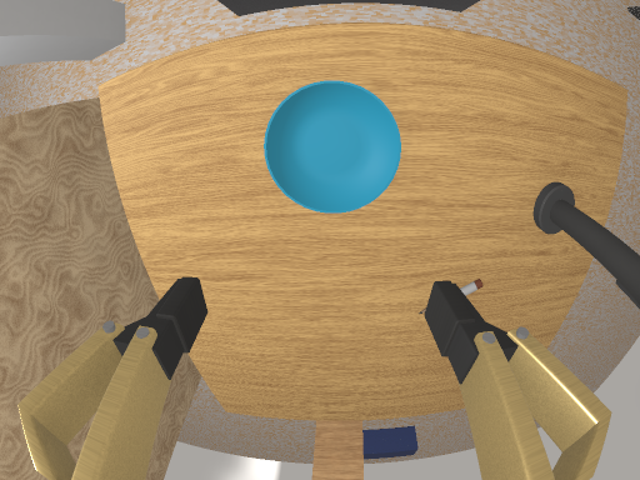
Prompt: Along the viewing direction, how far away is the bowl at (333, 146) in meters?
Response: 0.335 m

Prompt: Along the viewing direction, how far away is point (474, 58) in meters?
Response: 0.263 m

Prompt: Along the viewing direction, how far away is point (283, 43) in meters?
Response: 0.276 m

Prompt: Along the viewing direction, how far away is point (433, 124) in meters?
Response: 0.314 m

Prompt: Along the viewing direction, how far away is point (485, 159) in meters?
Response: 0.328 m

Prompt: Along the viewing direction, how far away is point (531, 291) in meters?
Response: 0.434 m

Prompt: Please report the distance between the lens and point (246, 331). (in meters)
Response: 0.514 m

Prompt: Let me check the distance from point (246, 331) to the bowl at (333, 146). (in meters)
Response: 0.386 m

